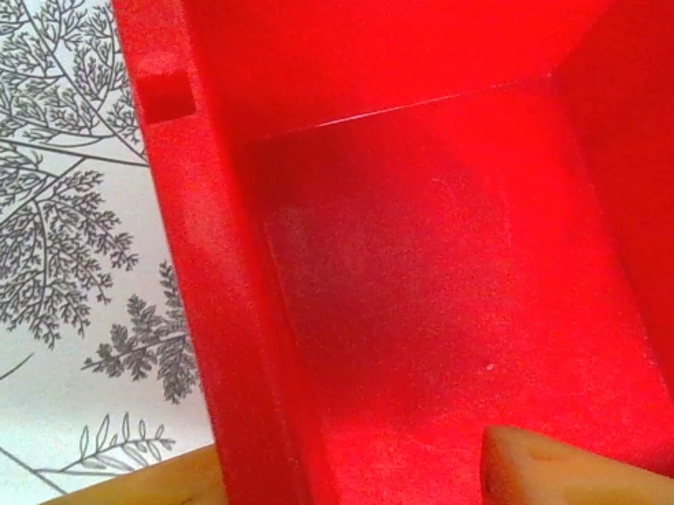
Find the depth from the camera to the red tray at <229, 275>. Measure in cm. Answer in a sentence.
I'd say 7.0 cm.
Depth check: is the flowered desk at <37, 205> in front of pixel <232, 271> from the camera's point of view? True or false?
False.
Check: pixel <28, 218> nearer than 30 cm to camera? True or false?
True.
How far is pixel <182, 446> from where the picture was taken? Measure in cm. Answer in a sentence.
I'd estimate 13.9 cm.
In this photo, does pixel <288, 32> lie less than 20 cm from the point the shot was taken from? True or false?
True.
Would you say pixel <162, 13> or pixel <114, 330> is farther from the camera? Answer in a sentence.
Pixel <114, 330>, it's more distant.
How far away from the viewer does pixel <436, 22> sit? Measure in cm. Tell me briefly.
12.5 cm, roughly.
